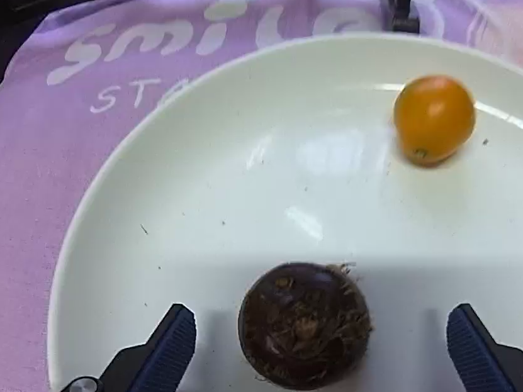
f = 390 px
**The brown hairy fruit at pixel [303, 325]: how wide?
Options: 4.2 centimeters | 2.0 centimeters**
4.2 centimeters

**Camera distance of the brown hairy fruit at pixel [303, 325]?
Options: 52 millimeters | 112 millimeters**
112 millimeters

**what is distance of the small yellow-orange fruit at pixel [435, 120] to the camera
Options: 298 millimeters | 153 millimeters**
153 millimeters

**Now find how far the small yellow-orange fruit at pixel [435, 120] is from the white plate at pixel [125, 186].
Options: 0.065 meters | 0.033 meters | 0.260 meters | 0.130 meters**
0.130 meters

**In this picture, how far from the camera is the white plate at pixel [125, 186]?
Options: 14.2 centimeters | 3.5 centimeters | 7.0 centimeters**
14.2 centimeters

